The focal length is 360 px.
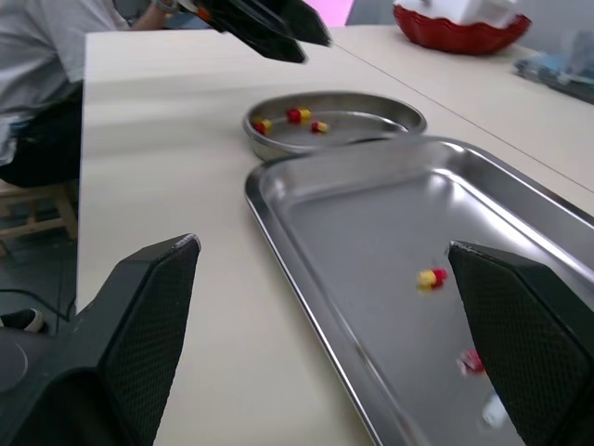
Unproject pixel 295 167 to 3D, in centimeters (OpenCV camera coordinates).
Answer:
(0.0, -4.3, 26.5)

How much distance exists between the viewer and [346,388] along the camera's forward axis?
5.63 inches

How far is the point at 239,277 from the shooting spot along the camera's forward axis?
221mm

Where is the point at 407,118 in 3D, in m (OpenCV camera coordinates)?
(0.118, -0.113, 0.374)

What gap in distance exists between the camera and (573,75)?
0.506m

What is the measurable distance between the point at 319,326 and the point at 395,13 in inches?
28.40

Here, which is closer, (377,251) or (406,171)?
(377,251)

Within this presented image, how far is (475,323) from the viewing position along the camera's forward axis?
0.088 metres

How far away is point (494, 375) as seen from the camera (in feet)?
0.260

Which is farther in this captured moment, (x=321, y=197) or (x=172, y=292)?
(x=321, y=197)

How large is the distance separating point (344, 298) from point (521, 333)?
138mm

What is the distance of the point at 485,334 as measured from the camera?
0.083 metres

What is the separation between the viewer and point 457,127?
40.8 centimetres

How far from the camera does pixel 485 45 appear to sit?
60.7cm

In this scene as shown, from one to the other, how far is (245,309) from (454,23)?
622mm

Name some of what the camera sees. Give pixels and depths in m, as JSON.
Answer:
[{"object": "person", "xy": [36, 84], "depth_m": 0.892}]

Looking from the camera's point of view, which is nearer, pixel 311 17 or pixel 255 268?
pixel 255 268

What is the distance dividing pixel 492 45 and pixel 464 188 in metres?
0.458
